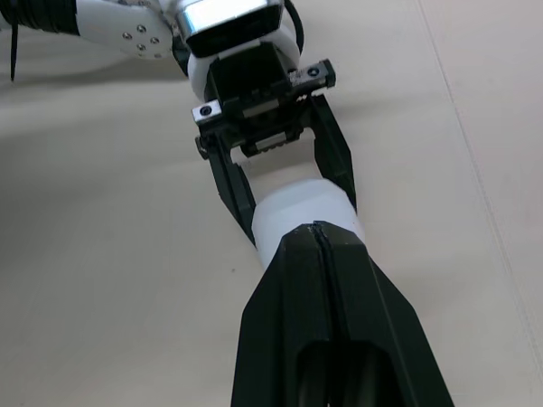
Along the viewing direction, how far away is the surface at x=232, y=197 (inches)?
7.4 in

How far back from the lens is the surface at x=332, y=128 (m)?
0.192 m

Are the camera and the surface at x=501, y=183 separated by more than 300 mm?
No

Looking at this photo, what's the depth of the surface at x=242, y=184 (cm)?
18.9 cm

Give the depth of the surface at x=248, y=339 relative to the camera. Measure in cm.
6.2 cm

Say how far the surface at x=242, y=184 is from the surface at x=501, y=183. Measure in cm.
18.8 cm

